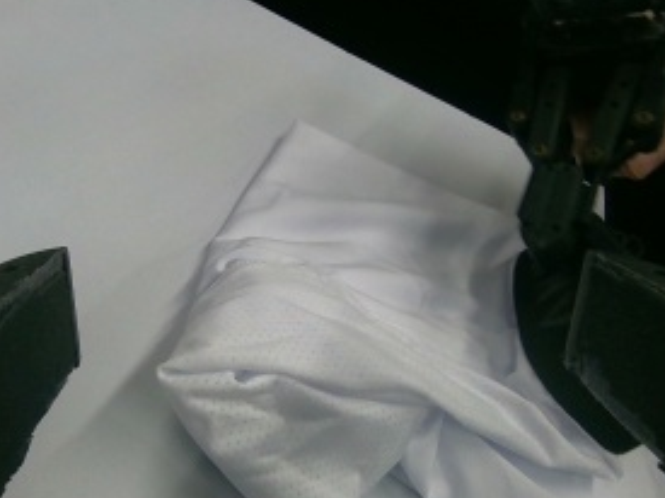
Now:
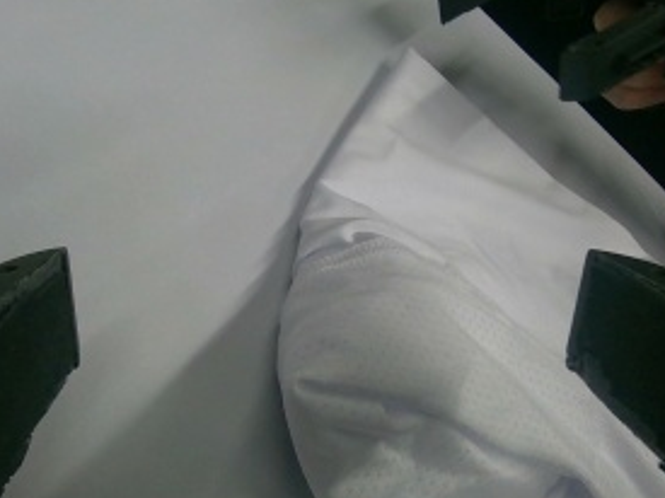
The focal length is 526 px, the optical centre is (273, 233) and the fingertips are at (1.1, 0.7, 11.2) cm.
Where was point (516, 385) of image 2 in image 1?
[356, 343]
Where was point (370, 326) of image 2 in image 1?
[224, 322]
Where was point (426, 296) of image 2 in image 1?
[273, 293]
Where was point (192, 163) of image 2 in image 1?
[109, 246]
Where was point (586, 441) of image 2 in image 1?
[429, 368]
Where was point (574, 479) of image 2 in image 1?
[433, 405]
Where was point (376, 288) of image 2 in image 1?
[232, 297]
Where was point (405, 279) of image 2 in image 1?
[258, 285]
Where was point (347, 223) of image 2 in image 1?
[222, 258]
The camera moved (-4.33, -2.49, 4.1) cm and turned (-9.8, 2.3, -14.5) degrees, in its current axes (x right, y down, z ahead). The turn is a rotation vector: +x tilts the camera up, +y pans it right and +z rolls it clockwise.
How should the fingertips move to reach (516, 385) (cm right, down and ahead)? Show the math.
Match in image 1: (356, 343)
Lens distortion: small
Without the rotation = (356, 343) rotated by (9.8, -2.3, 14.5) degrees = (315, 266)
Parallax in x = 315 − 516 = -201 px
Pixels from centre = 315 − 273 = 42 px
Depth = (focal length × move right − pixels from centre × move ahead) / parallax = (526 × (-4.33) − 42 × 4.1) / (-201) = (-2277.58 − 172.2) / (-201) = -2449.78 / (-201) = 12.2 cm
Right of the camera = (x − centre x) × depth / focal length = (516 − 273) × 12.2 / 526 = 5.6 cm
Down from the camera = (y − centre y) × depth / focal length = (385 − 233) × 12.2 / 526 = 3.5 cm
Offset = (right, down, depth) − fingertips = (5.6, 3.5, 12.2) − (1.1, 0.7, 11.2) = (4.5, 2.8, 1.0) cm
Between the fingers? no
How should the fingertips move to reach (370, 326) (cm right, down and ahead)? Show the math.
Match in image 1: (224, 322)
Lens distortion: small
Without the rotation = (224, 322) rotated by (9.8, -2.3, 14.5) degrees = (194, 215)
Parallax in x = 194 − 370 = -176 px
Pixels from centre = 194 − 273 = -79 px
Depth = (focal length × move right − pixels from centre × move ahead) / parallax = (526 × (-4.33) − (-79) × 4.1) / (-176) = (-2277.58 − (-323.9)) / (-176) = -1953.68 / (-176) = 11.1 cm
Right of the camera = (x − centre x) × depth / focal length = (370 − 273) × 11.1 / 526 = 2.0 cm
Down from the camera = (y − centre y) × depth / focal length = (326 − 233) × 11.1 / 526 = 2.0 cm
Offset = (right, down, depth) − fingertips = (2.0, 2.0, 11.1) − (1.1, 0.7, 11.2) = (0.9, 1.3, -0.1) cm
Between the fingers? maybe
